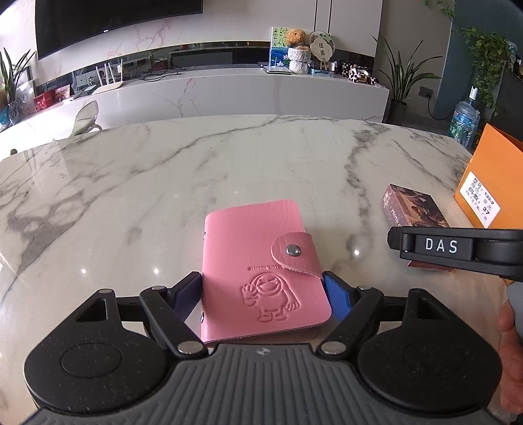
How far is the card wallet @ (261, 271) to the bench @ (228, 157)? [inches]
Best guess: 7.3 in.
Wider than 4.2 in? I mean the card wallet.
no
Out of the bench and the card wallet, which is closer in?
The card wallet is nearer the lens.
